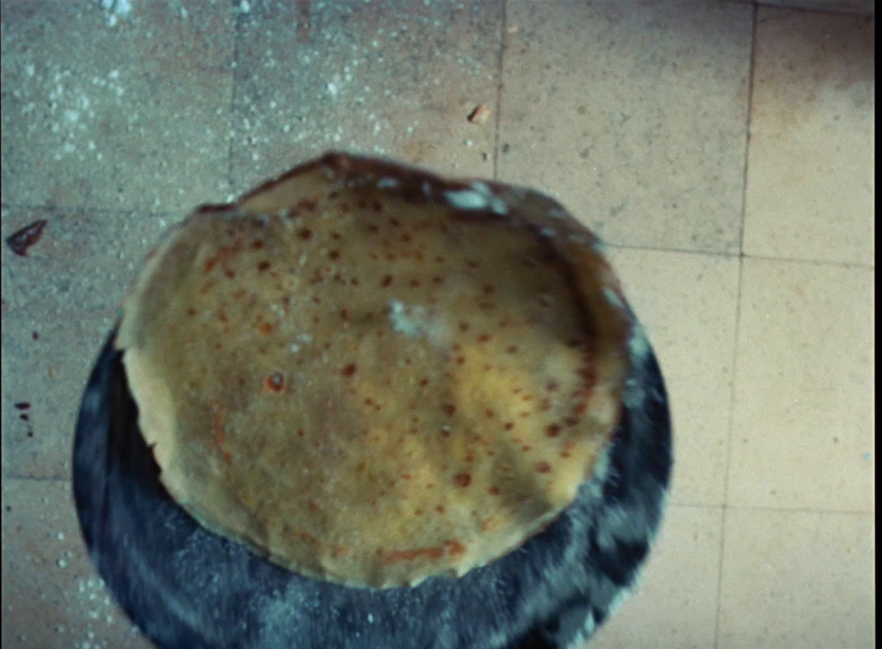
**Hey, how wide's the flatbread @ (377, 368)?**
35.3 cm

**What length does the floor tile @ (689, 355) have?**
25.6 cm

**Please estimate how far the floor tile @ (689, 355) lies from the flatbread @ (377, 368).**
40.9 cm

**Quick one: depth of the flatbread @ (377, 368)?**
73.4 cm

